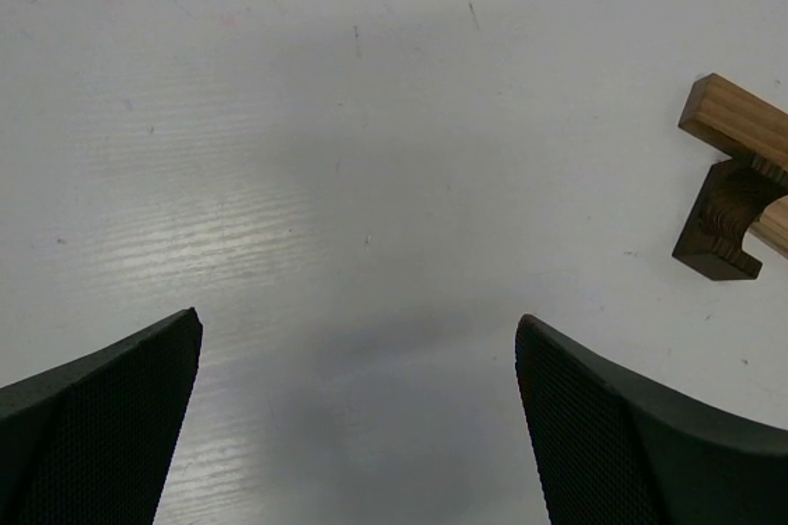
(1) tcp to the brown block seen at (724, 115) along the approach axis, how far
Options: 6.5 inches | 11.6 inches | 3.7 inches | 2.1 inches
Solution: 6.5 inches
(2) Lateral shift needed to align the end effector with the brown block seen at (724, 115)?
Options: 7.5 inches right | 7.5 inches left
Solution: 7.5 inches right
